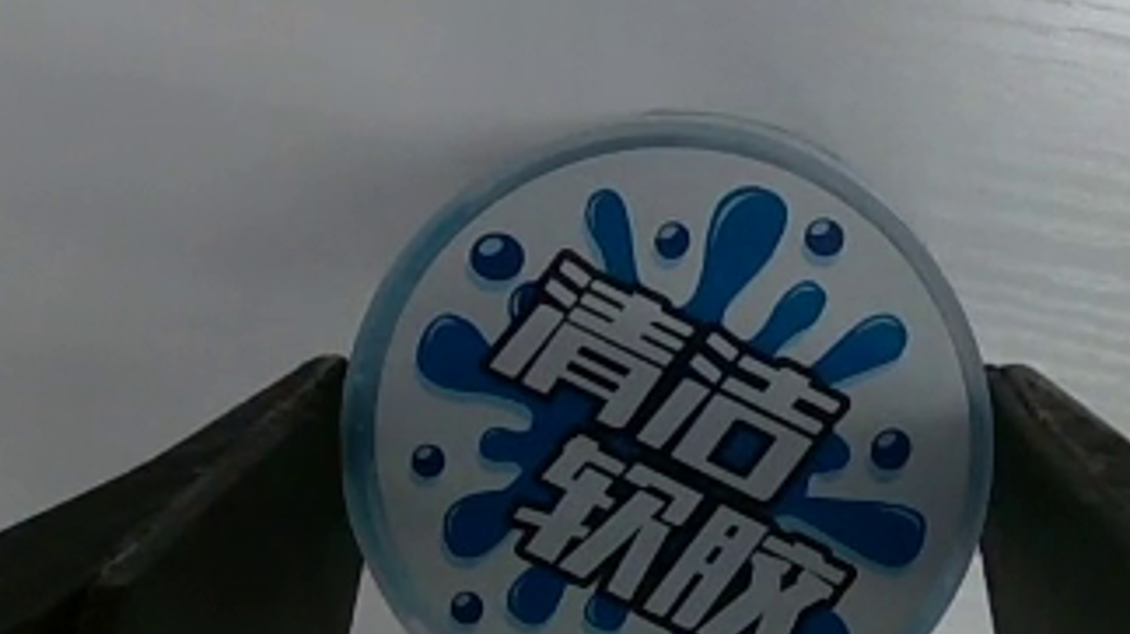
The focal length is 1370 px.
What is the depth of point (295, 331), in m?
0.204
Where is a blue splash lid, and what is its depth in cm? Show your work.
Position in the image: (666, 397)
Endpoints: (389, 598), (948, 293)
Span in pixels = sqrt((948 - 389)**2 + (598 - 293)**2) = 637 px
True span ~ 6.3 cm
Depth = focal length * true span / span in pixels = 1370 * 6.3 / 637 = 13.5 cm
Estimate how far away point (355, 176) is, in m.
0.202
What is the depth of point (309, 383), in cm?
13.7
